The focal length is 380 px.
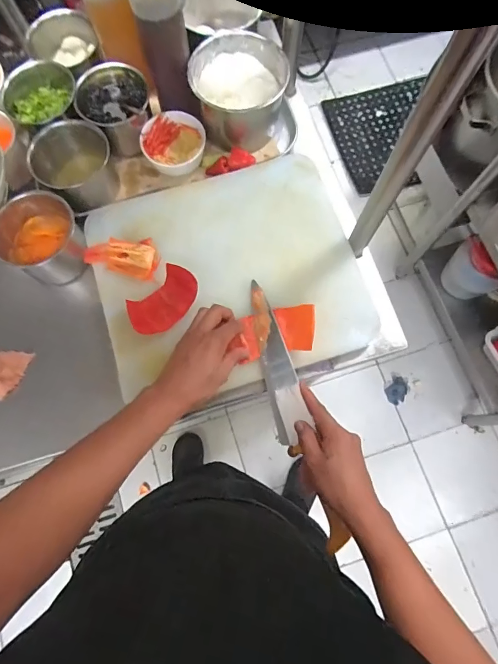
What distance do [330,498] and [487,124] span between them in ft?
3.31

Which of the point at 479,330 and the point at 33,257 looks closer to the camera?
the point at 33,257

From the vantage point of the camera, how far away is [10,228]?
563 millimetres

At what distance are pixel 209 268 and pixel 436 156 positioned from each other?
0.98m

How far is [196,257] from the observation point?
60.2 cm

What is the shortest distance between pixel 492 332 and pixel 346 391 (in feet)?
1.67

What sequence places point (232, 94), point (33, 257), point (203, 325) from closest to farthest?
point (203, 325), point (33, 257), point (232, 94)

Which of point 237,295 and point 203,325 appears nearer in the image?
point 203,325

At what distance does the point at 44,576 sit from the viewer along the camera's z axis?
0.34 metres

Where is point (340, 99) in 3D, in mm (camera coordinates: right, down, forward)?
(389, -993, 1615)

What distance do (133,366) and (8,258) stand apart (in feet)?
0.85

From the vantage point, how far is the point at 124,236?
589 millimetres

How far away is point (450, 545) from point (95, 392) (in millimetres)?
1285

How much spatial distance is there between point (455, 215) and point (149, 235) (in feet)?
3.02

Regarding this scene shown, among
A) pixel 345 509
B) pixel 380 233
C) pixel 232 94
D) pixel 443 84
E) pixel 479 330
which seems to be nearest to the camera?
pixel 443 84

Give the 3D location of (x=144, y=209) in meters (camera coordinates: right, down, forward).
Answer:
(-0.165, -0.192, 0.594)

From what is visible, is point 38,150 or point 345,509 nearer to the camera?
point 345,509

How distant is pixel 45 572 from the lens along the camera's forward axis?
335mm

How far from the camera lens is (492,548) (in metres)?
1.25

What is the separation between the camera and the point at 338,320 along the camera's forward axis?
0.56 metres

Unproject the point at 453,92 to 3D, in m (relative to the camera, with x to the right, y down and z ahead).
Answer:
(0.176, -0.206, 0.327)

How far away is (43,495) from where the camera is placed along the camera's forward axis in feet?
1.13

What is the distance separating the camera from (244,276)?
59.8 cm
